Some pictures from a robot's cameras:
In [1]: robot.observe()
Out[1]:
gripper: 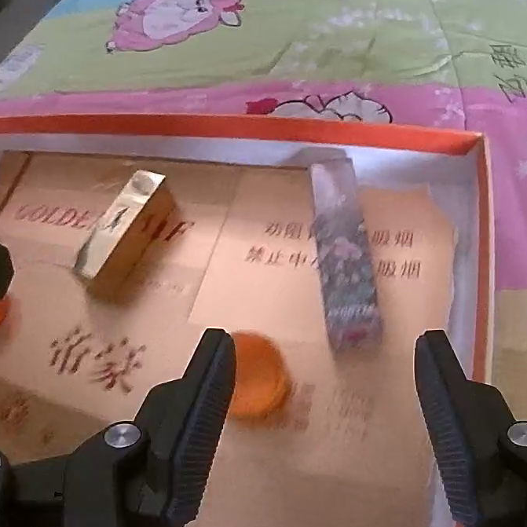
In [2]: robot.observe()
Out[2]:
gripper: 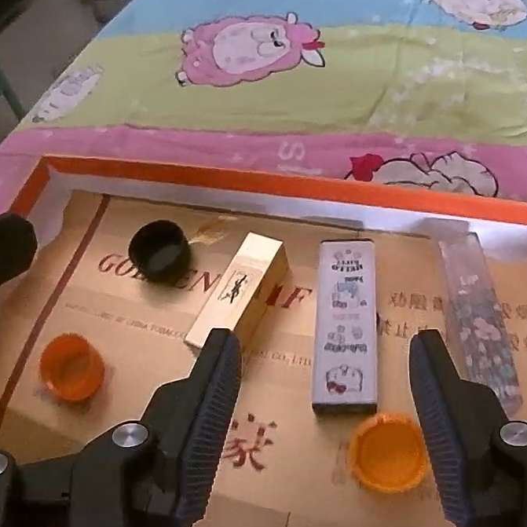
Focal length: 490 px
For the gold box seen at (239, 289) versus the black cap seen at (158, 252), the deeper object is the black cap.
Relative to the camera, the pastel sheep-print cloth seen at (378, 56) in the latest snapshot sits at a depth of 33 centimetres.
